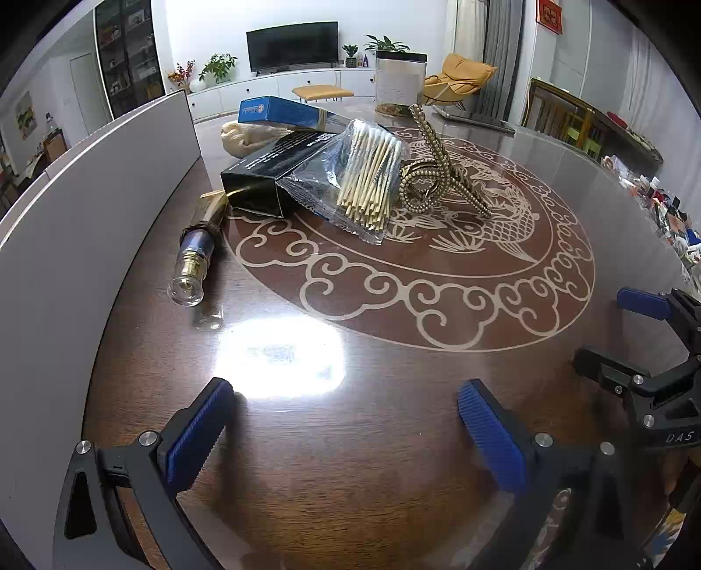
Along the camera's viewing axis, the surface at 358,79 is 172 centimetres out.
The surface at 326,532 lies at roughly 8 centimetres from the camera.
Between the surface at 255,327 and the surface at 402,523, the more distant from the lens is the surface at 255,327.
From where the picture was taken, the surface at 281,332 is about 13 centimetres away.
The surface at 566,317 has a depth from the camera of 13 centimetres.
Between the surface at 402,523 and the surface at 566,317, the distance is 16 centimetres.
